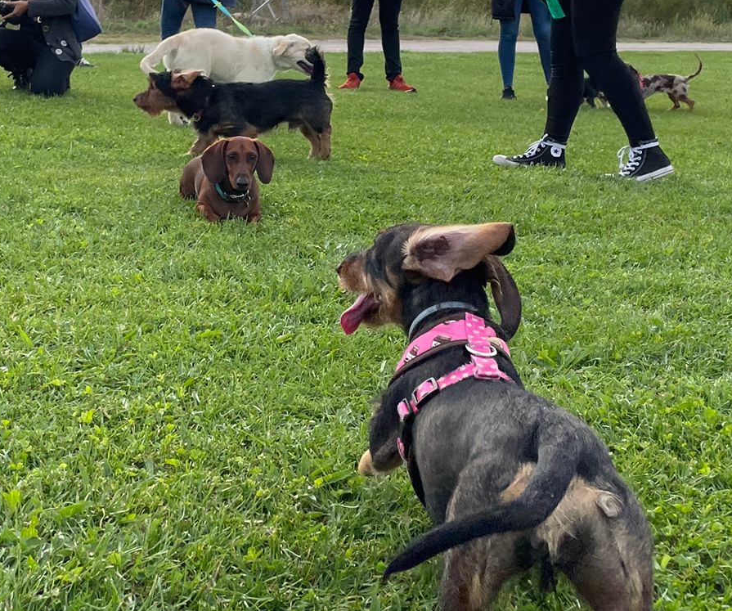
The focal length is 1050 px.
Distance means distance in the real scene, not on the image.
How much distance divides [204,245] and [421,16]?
27.0 metres

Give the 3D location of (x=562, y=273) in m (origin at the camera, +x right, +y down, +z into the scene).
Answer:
(0.76, -0.14, 4.35)

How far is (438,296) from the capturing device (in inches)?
104

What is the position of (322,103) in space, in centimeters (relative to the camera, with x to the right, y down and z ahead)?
(-29, -132, 678)

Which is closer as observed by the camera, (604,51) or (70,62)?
(604,51)

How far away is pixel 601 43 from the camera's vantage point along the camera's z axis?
251 inches

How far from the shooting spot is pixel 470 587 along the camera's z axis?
1861 millimetres

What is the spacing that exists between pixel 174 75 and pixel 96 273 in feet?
10.5

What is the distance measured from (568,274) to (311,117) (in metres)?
2.87

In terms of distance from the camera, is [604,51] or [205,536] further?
[604,51]

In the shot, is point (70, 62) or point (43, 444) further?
point (70, 62)

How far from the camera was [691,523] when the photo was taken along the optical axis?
255cm

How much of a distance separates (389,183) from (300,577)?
403cm

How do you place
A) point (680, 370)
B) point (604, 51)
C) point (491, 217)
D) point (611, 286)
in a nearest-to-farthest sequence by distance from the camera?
point (680, 370) < point (611, 286) < point (491, 217) < point (604, 51)

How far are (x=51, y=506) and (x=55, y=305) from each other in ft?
4.42

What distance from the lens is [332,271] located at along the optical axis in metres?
4.24

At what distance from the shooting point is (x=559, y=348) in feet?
11.6

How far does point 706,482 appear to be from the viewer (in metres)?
2.73

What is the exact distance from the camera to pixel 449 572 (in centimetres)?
189

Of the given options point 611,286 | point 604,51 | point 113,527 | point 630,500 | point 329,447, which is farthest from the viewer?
point 604,51

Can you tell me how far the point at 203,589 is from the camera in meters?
2.11

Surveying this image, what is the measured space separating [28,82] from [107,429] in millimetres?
7441

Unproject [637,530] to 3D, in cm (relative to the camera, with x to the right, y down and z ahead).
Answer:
(43, 36, 186)
